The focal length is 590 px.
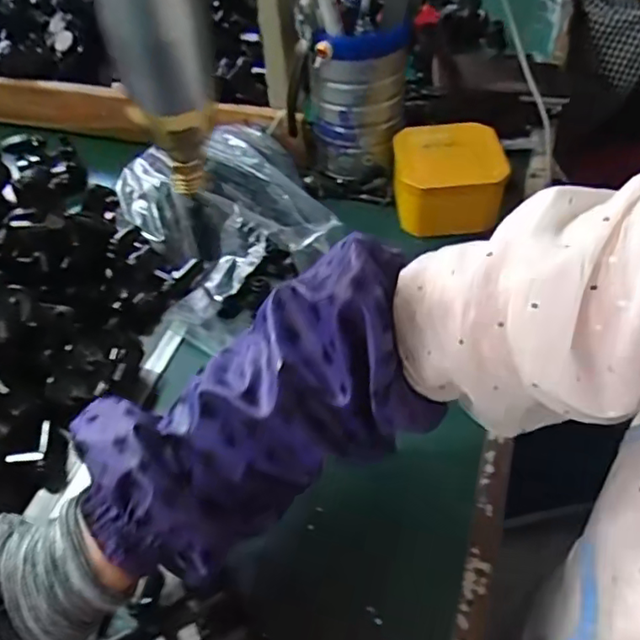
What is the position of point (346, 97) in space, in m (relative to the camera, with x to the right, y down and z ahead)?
(0.026, -0.221, 0.585)

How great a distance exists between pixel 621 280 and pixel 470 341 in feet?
0.225

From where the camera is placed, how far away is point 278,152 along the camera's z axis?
61.4 cm

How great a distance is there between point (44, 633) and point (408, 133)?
513 mm

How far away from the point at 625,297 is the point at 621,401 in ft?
0.165

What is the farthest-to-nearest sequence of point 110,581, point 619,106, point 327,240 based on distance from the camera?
point 619,106
point 327,240
point 110,581

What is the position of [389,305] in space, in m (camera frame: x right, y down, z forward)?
(0.034, -0.007, 0.291)

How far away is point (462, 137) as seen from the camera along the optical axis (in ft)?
1.909

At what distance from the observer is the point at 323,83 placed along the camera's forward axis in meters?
0.584

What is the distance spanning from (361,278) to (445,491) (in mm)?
264

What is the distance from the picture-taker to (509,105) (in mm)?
725

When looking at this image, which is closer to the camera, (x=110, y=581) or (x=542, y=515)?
(x=110, y=581)

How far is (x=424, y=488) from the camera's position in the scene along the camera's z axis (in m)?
0.475

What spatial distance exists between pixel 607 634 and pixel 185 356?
14.48 inches

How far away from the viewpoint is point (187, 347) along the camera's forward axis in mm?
516

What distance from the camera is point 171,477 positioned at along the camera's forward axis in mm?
282

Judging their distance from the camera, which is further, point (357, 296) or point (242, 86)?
point (242, 86)

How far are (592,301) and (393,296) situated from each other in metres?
0.097

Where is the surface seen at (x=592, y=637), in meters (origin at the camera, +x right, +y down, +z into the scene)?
(0.119, 0.139, 0.257)

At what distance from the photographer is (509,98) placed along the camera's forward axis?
2.391ft

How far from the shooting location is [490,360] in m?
0.273

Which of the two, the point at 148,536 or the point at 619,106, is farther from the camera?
the point at 619,106

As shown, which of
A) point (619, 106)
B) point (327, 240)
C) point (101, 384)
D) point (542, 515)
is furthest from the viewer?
point (619, 106)
